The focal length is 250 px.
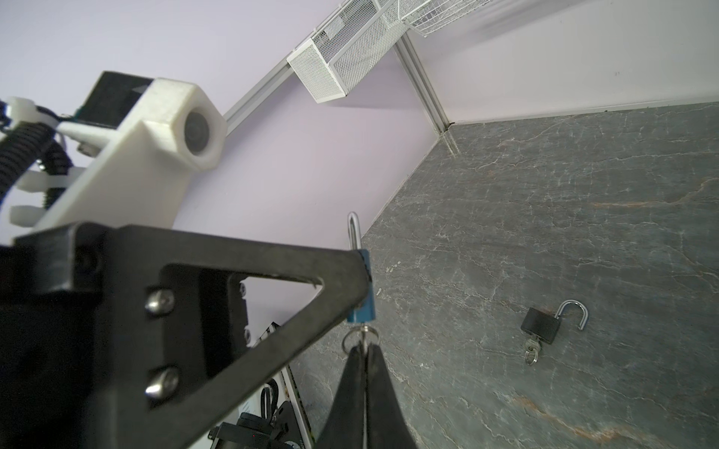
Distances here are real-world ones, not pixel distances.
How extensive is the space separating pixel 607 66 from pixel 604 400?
47.9 centimetres

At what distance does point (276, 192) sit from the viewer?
0.595 metres

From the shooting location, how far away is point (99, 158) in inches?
3.78

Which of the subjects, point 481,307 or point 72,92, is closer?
point 481,307

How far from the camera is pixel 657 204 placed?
0.312 metres

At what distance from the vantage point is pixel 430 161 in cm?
68.1

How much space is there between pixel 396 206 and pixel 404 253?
155 millimetres

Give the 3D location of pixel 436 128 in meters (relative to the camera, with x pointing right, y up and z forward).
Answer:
(0.222, 0.254, 0.776)

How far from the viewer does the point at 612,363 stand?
0.253 metres

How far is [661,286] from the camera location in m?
0.265

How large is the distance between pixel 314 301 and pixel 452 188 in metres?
0.532

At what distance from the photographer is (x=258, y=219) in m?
0.587

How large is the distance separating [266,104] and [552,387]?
0.640 meters

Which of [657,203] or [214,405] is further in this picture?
[657,203]

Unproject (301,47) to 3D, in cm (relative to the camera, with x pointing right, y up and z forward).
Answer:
(-11.0, 28.0, 44.7)

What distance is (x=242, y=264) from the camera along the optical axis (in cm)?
8.3

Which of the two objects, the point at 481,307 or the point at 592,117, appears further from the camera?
the point at 592,117
